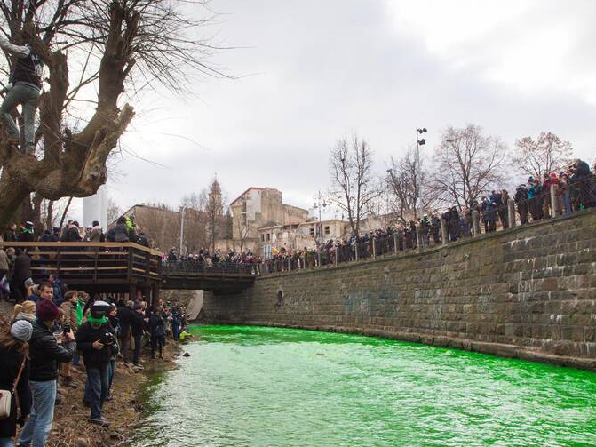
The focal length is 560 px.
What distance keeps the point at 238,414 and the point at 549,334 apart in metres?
8.95

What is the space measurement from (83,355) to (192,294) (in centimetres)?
4393

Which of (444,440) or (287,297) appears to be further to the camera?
(287,297)

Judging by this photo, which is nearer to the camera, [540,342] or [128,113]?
[128,113]

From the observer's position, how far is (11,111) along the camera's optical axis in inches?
296

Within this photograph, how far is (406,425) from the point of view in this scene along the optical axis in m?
7.84

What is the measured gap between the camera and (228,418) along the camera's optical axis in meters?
8.19

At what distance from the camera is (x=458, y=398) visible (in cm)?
976

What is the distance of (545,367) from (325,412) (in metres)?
7.05

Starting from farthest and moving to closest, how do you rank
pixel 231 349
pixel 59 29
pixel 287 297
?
pixel 287 297 > pixel 231 349 > pixel 59 29

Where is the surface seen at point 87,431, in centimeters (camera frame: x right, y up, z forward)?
(-251, -248, 653)

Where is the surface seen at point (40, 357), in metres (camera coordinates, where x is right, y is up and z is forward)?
(-2.43, -1.27, 5.17)

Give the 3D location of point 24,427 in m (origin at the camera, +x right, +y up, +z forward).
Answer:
(-2.81, -2.10, 5.60)

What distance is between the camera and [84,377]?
9.52 m

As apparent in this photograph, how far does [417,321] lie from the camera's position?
21.3m

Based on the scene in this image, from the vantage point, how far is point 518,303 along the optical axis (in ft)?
50.4

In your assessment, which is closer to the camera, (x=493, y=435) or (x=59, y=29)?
(x=493, y=435)

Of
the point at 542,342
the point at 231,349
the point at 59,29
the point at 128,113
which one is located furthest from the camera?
the point at 231,349

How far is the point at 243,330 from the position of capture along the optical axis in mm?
32774

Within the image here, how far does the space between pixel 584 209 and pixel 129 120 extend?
36.0ft

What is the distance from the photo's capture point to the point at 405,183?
41.6 meters

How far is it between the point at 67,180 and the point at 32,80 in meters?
1.73

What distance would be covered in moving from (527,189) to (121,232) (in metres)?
11.7
